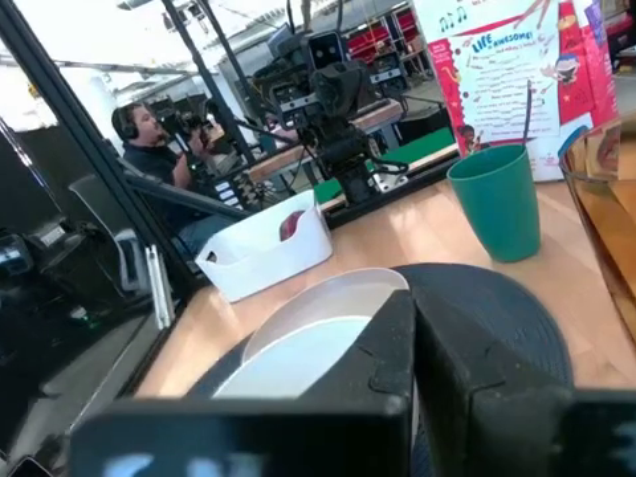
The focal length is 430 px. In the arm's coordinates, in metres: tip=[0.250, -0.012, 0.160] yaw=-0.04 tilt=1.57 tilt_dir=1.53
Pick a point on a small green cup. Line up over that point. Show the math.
Small green cup: pixel (489, 178)
Going straight down, the gripper lands: below the image
Offset right in the image ~ 0.082 m
Offset up in the image ~ 0.293 m
Image right, in the arm's axes = (cos(yaw), sin(yaw)) = (cos(-0.04), sin(-0.04)) = (0.999, -0.040)
Image up, in the arm's axes = (-sin(yaw), cos(yaw)) = (0.040, 0.999)
Move = offset right * image right + offset up * image up = 0.082 * (0.999, -0.040) + 0.293 * (0.040, 0.999) = (0.094, 0.289) m
New position = tip + move = (0.250, -0.012) + (0.094, 0.289) = (0.344, 0.277) m
Length of the move = sqrt(0.094**2 + 0.289**2) = 0.304 m
Already lined up (within 0.02 m)? 0.304 >= 0.02, so no
